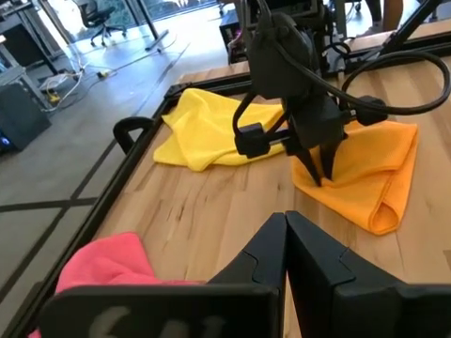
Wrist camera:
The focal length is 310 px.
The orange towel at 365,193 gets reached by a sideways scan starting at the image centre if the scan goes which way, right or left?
right
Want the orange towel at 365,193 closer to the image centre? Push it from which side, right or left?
right
